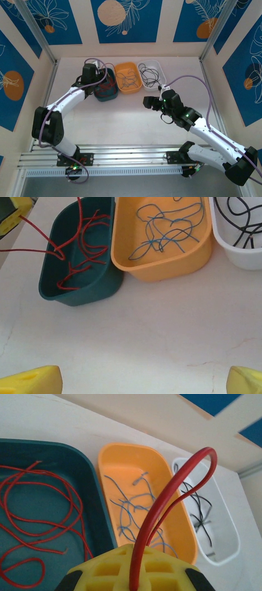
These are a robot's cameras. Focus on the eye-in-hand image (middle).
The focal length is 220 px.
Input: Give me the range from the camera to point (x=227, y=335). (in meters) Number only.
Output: 0.281
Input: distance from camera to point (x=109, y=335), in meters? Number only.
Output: 0.375
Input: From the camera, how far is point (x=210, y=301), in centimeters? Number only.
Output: 31.2
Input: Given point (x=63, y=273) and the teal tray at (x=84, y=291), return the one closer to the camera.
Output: teal tray at (x=84, y=291)
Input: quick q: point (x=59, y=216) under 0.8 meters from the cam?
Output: yes
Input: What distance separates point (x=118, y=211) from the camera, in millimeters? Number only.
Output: 410
